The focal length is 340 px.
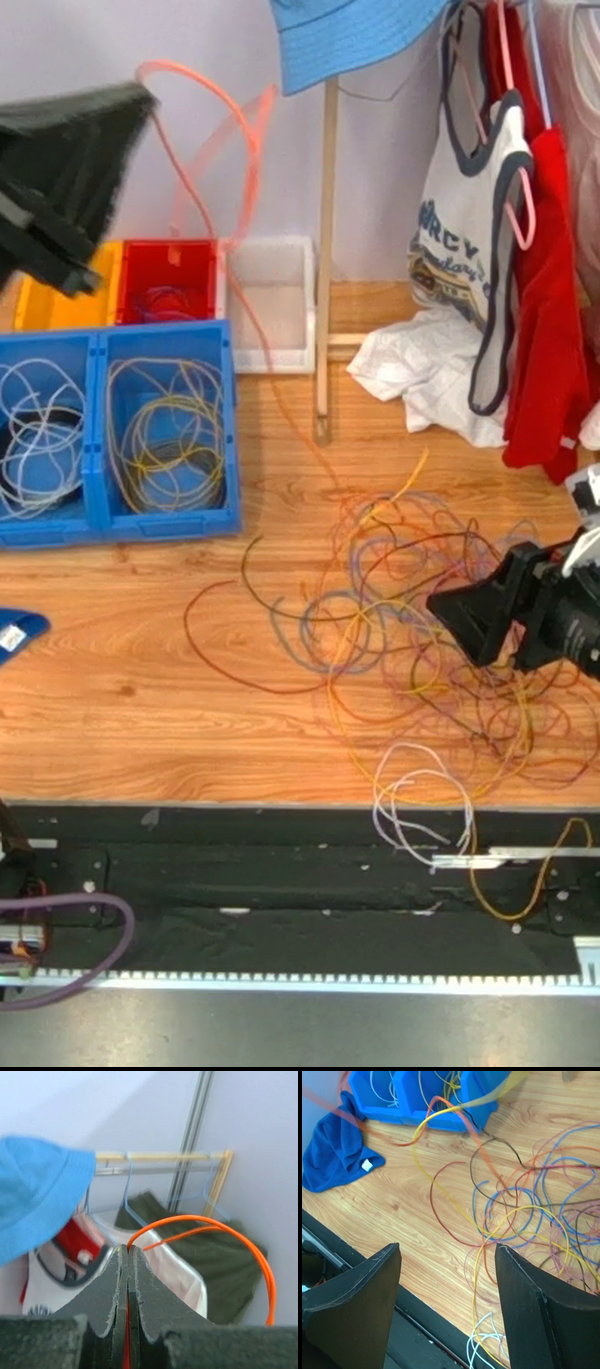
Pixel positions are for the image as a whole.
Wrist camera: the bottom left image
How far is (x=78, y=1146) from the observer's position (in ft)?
2.547

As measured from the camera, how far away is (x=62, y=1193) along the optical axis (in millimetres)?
525

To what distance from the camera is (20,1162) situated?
19.49 inches

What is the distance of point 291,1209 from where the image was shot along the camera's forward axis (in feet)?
2.667

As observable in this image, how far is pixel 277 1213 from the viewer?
84.0 cm

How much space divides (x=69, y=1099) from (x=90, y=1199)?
252mm

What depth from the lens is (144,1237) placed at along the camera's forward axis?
0.668m

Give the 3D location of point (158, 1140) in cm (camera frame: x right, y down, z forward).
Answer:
(2.5, -21.8, 93.5)

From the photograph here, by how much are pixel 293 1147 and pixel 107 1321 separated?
81.7 centimetres

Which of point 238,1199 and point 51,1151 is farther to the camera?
point 238,1199

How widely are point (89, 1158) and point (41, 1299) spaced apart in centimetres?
33.3

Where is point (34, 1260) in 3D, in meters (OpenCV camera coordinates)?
(-0.246, 0.086, 0.716)

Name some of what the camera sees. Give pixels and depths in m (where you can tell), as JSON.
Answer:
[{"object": "orange cable", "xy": [217, 1224]}, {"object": "blue hat", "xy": [18, 1196], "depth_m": 0.494}]

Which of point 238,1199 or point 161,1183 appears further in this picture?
point 161,1183

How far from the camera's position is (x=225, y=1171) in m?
0.917

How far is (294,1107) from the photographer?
778 millimetres

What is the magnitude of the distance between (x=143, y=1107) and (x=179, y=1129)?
0.506 ft

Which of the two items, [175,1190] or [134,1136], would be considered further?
[175,1190]
